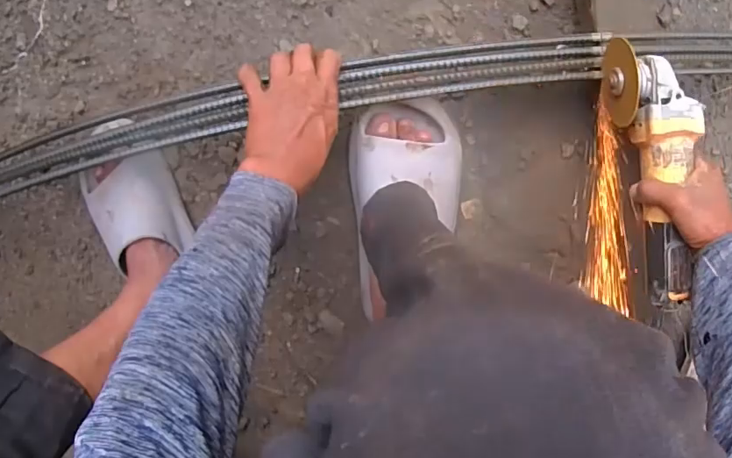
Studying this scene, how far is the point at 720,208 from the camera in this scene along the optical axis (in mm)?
438

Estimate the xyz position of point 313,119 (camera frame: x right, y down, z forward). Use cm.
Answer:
(-4.9, -9.6, 47.7)

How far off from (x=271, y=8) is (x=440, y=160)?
260 millimetres

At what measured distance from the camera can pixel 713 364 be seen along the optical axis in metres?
0.410

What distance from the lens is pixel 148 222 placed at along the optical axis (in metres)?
0.558

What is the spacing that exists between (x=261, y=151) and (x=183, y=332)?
0.195 metres

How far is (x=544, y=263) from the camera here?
63.4cm

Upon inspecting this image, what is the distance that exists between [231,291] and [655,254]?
40.5 centimetres

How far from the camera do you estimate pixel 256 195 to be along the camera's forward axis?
1.331 feet

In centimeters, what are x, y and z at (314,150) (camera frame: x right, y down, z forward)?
(-4.6, -6.8, 46.9)

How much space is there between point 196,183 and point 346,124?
188mm

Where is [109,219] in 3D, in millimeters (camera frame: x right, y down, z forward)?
(-296, -14, 565)

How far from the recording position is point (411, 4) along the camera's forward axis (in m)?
0.570

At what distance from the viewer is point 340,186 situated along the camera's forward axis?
0.614 meters

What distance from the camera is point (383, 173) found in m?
0.558

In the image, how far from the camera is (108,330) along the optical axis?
0.451 m

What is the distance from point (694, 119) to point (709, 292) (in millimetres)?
174
